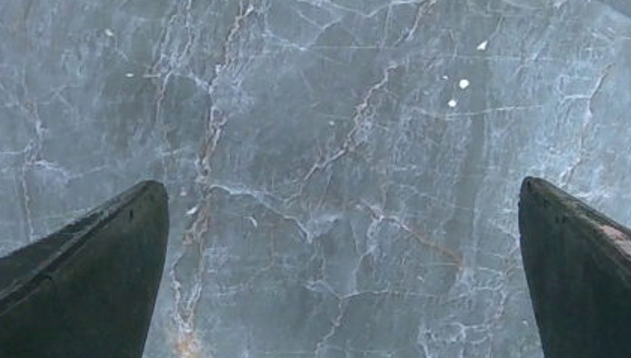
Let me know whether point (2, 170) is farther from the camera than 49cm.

No.

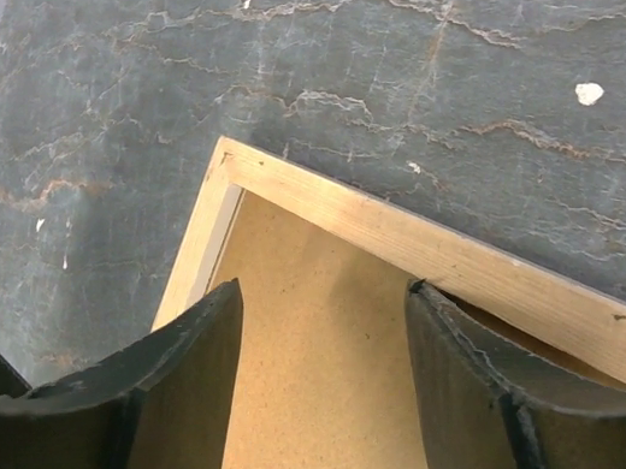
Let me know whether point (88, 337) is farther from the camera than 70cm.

No.

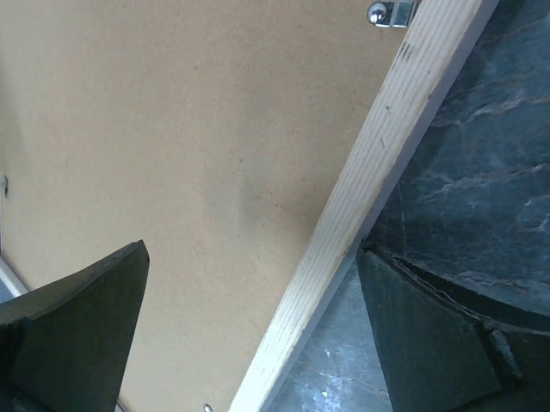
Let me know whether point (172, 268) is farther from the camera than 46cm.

No.

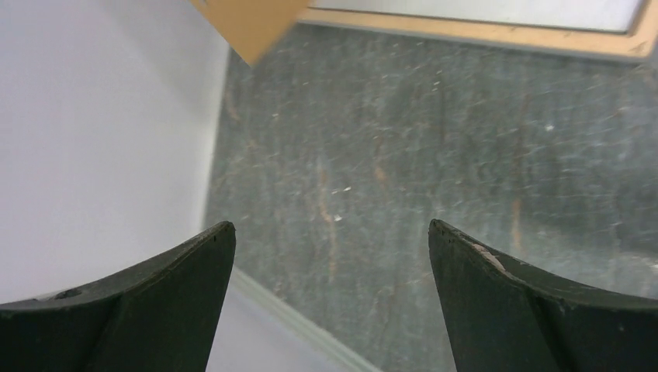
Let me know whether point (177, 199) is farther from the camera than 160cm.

No.

